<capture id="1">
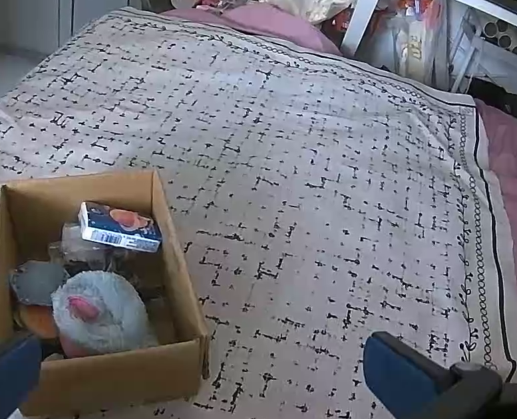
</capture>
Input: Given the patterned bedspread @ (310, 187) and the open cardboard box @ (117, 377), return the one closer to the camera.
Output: open cardboard box
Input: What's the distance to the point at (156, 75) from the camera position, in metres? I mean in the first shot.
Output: 0.772
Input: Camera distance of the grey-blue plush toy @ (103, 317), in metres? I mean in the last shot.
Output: 0.366
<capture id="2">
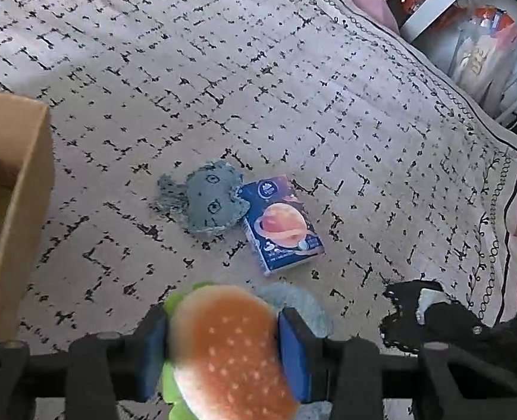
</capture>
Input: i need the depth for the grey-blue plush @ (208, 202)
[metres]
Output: 0.323
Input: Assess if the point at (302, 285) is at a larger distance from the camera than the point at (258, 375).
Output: Yes
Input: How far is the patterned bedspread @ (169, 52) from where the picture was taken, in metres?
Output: 0.430
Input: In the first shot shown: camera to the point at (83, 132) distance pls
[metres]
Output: 0.633
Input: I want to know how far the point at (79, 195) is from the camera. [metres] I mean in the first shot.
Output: 0.449
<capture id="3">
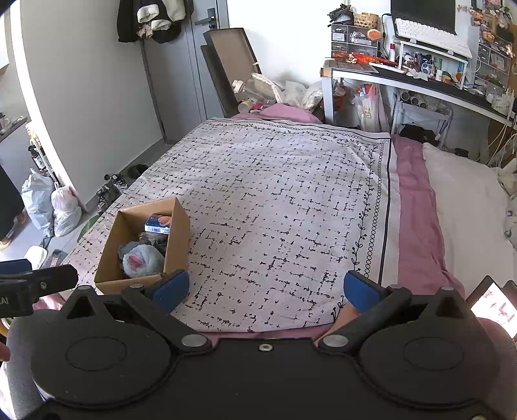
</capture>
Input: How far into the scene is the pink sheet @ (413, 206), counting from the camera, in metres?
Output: 0.495
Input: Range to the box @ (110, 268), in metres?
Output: 0.390
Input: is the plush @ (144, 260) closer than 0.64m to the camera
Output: Yes
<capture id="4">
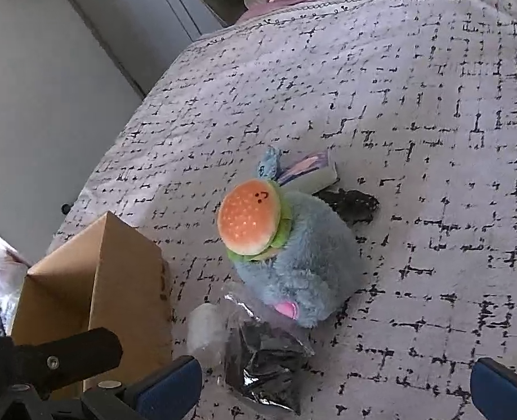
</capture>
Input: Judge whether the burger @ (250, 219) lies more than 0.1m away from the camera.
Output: Yes
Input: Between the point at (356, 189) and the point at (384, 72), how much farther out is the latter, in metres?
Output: 0.093
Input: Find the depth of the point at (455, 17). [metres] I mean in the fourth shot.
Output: 0.463
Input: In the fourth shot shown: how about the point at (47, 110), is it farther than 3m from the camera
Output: No
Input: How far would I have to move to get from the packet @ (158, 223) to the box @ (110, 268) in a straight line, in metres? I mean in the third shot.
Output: 0.139
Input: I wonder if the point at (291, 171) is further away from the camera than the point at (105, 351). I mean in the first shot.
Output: Yes
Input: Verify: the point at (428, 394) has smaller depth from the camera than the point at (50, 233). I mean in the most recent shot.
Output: Yes
